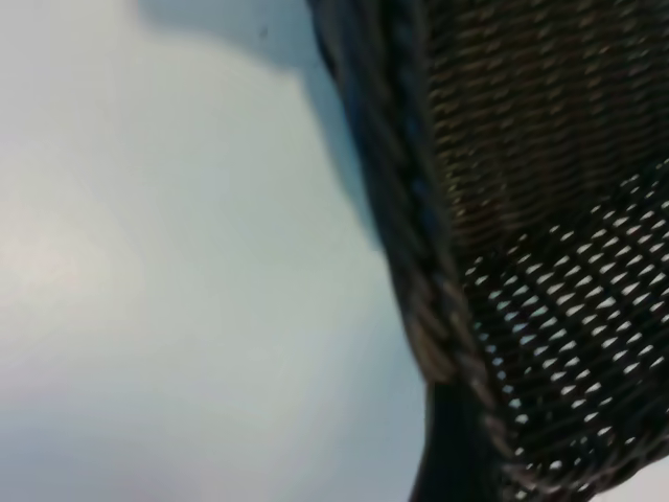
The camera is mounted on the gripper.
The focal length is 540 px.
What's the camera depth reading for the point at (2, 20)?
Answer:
22 cm.
